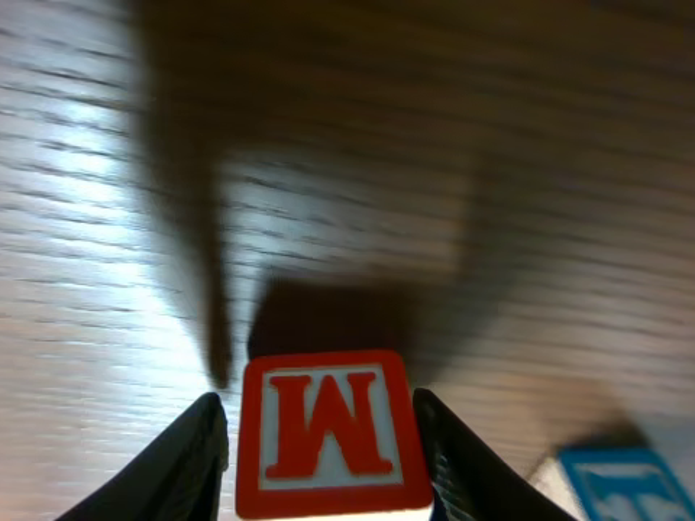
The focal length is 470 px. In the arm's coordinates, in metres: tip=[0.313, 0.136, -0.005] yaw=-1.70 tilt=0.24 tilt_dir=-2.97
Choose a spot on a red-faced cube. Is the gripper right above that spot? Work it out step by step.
Red-faced cube: at (330, 447)
Spot straight below the gripper: (305, 395)
Offset right in the picture ~ 0.003 m
Offset up in the picture ~ 0.017 m (measured in the arm's xy plane; from this camera angle, the point appears below the landing spot)
Picture right, in the arm's axes = (cos(yaw), sin(yaw)) = (cos(-1.70), sin(-1.70)) = (-0.129, -0.992)
Picture up, in the arm's axes = (-sin(yaw), cos(yaw)) = (0.992, -0.129)
Move = offset right * picture right + offset up * picture up = 0.003 * (-0.129, -0.992) + 0.017 * (0.992, -0.129) = (0.016, -0.005) m
New position = tip + move = (0.313, 0.136) + (0.016, -0.005) = (0.329, 0.131) m
Distance to move = sqrt(0.016**2 + (-0.005)**2) = 0.017 m
Lined up (within 0.02 m)? 0.017 < 0.02, so yes
